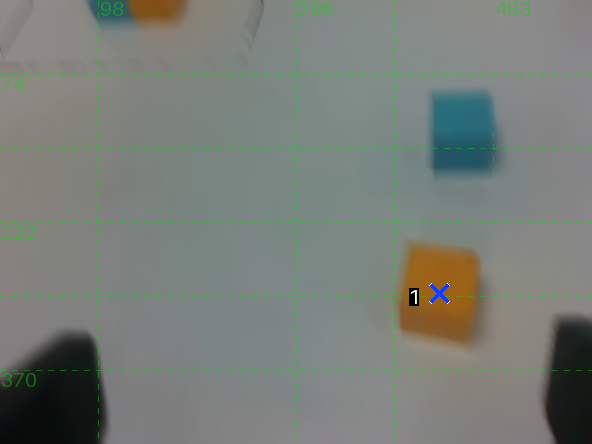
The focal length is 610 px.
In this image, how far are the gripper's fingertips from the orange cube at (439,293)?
The fingertips are 24 cm from the orange cube at (439,293).
